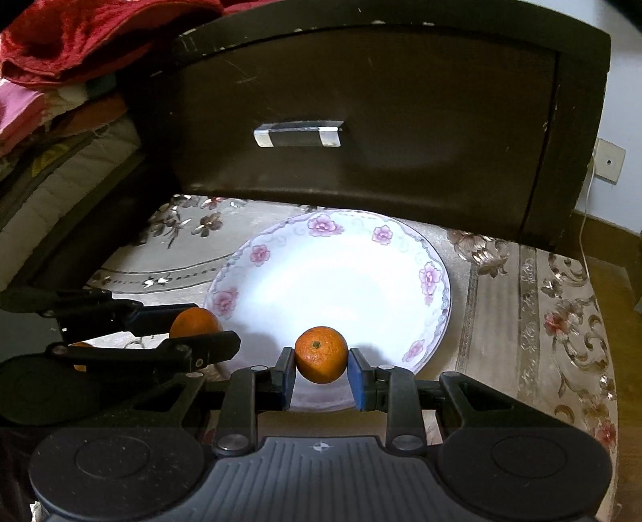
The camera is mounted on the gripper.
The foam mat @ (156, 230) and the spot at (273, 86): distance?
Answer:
I don't see any foam mat in this image.
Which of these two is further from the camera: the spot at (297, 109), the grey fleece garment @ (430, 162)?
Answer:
I can't tell, because I don't see any grey fleece garment.
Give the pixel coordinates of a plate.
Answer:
(341, 229)
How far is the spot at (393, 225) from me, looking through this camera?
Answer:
24.1 cm.
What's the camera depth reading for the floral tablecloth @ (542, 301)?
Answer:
19.9 cm.
